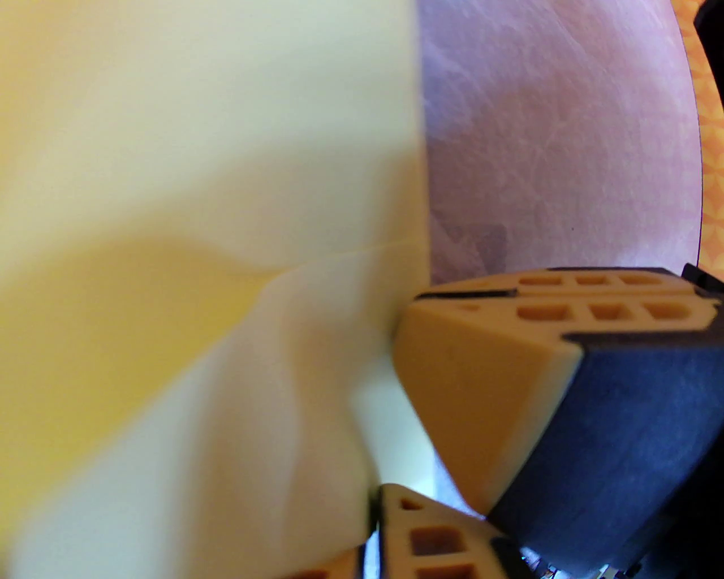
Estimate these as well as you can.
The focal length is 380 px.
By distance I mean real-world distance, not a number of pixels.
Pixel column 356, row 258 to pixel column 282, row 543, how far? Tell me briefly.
Around 58 millimetres.

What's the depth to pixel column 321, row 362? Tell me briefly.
68 millimetres.

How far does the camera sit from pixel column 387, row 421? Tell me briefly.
Approximately 86 millimetres.

